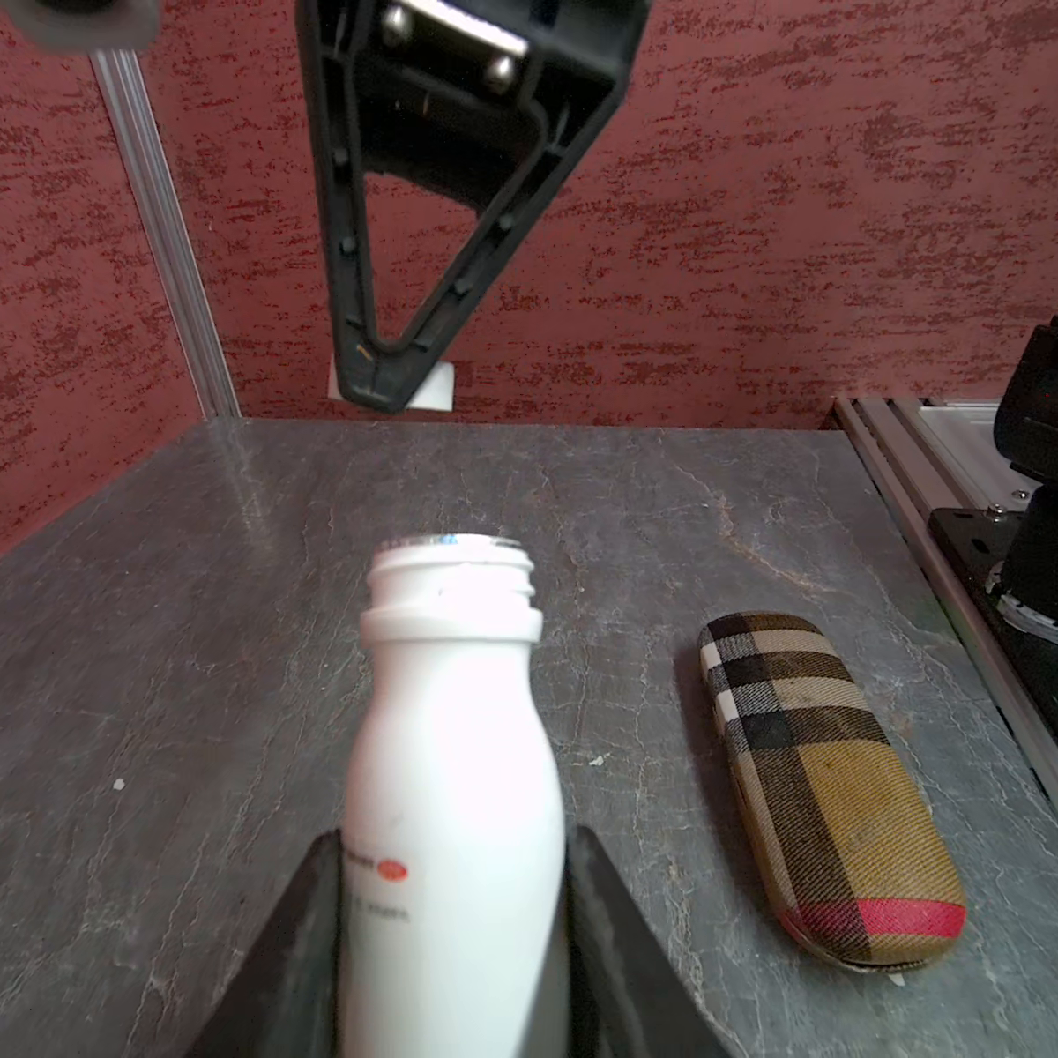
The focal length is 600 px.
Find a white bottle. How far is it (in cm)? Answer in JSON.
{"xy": [455, 957], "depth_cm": 7.3}
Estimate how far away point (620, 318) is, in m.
0.615
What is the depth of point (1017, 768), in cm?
26.7
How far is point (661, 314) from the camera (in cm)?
60.3
